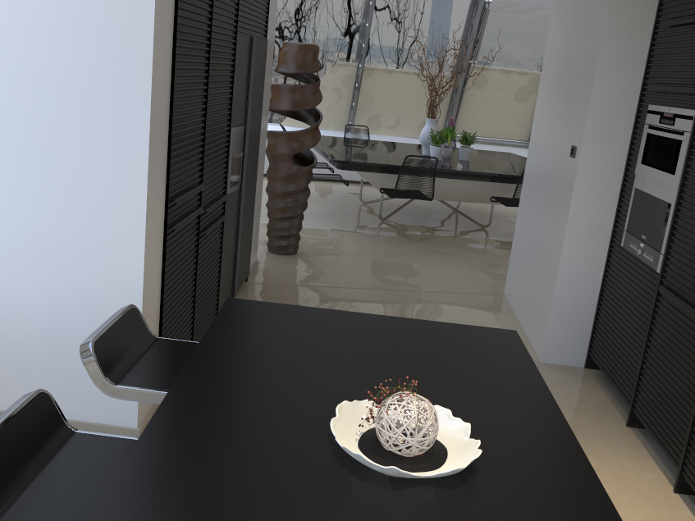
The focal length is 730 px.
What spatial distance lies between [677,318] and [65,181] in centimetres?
279

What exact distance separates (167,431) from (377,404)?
483 millimetres

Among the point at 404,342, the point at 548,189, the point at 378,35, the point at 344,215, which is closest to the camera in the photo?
the point at 404,342

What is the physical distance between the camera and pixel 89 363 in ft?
6.63

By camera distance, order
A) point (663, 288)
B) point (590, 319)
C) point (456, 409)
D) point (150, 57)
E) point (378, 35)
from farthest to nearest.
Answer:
point (378, 35) → point (590, 319) → point (663, 288) → point (150, 57) → point (456, 409)

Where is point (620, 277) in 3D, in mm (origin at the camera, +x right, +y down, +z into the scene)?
(1573, 99, 4198)

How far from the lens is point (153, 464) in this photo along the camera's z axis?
147cm

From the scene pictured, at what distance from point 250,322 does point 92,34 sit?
133cm

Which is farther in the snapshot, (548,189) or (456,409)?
(548,189)

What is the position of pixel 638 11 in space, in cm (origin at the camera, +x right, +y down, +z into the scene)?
(164, -140, 408)

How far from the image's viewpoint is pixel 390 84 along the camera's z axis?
10.9 m

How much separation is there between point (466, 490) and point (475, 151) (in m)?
8.76

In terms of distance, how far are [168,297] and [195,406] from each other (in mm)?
1742

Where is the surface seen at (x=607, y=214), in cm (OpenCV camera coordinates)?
(156, -28, 438)

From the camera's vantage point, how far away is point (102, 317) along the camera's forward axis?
10.0 feet

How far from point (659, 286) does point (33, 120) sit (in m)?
2.97

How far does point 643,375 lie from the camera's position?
3751 mm

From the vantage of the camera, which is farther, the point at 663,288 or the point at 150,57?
the point at 663,288

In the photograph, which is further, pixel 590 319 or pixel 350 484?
pixel 590 319

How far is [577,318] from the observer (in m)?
4.55

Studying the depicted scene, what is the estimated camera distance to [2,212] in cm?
296

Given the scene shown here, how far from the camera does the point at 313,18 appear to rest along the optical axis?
10.2 meters

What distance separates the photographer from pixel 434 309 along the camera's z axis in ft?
17.8
